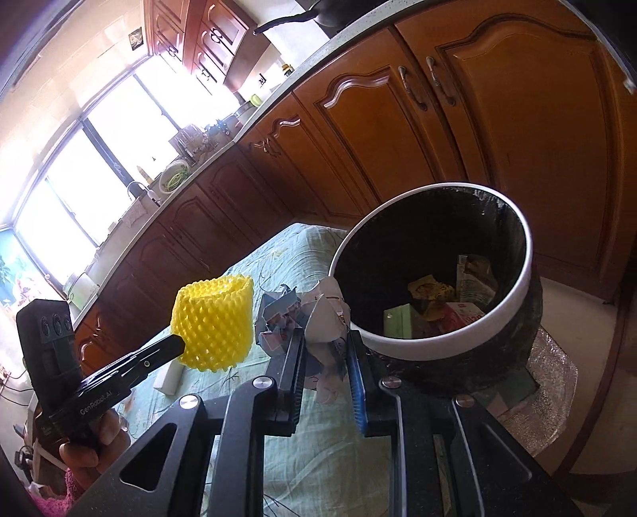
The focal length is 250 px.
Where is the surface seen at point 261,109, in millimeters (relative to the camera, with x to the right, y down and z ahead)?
(-263, -688, 841)

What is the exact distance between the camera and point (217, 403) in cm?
7.1

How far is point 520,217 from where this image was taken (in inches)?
6.13

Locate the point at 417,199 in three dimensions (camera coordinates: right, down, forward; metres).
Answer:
(0.114, -0.089, 0.273)

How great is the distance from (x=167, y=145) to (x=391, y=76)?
2035 millimetres

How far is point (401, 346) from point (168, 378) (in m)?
0.388

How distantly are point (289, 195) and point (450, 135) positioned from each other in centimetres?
118.8

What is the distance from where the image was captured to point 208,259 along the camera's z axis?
1527 mm

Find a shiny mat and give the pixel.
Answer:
[557, 374]

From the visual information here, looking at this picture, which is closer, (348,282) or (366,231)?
(348,282)

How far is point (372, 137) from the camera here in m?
0.611

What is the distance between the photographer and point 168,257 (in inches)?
54.39

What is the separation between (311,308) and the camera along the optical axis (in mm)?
117

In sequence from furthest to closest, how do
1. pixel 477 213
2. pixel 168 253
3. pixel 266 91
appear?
pixel 168 253 > pixel 266 91 > pixel 477 213

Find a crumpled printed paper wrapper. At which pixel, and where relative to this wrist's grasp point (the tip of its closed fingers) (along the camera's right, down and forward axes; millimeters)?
(315,314), offset (-5, -17, -19)

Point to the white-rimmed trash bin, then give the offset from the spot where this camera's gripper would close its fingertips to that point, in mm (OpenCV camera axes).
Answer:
[514, 255], offset (182, -54, 54)

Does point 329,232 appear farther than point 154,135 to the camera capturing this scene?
No

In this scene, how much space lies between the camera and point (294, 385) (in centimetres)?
8.2

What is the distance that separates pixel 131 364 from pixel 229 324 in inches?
3.52

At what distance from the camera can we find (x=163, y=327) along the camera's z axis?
145.3 cm
